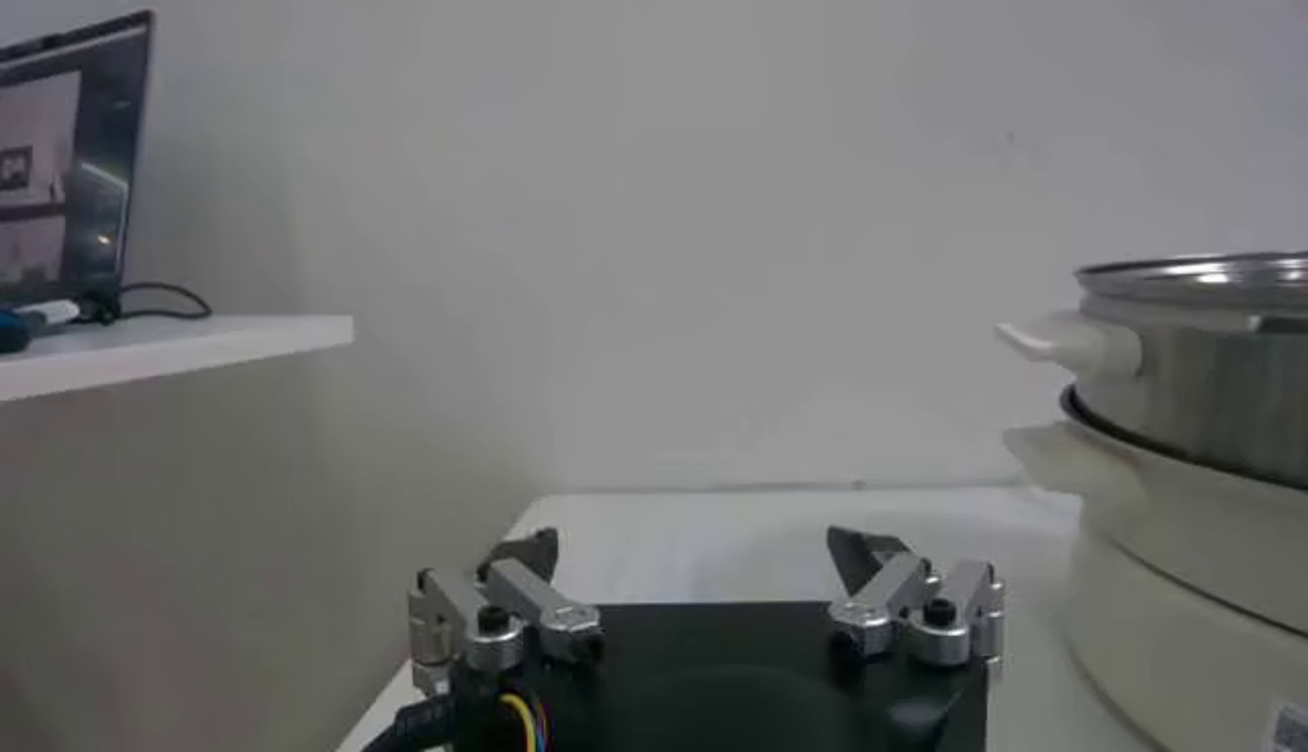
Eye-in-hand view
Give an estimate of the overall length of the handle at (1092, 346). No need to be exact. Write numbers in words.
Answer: six centimetres
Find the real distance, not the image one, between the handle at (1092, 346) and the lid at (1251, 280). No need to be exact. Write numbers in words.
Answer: six centimetres
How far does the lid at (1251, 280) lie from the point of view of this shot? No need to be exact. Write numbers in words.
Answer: twenty-five centimetres
